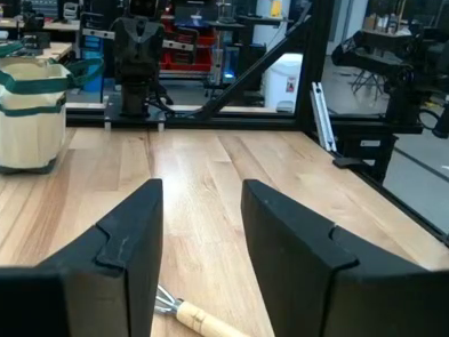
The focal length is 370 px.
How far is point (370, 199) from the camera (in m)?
0.525
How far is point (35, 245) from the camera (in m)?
0.387
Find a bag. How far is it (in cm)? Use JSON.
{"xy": [19, 101], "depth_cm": 47.9}
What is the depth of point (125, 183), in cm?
53.0
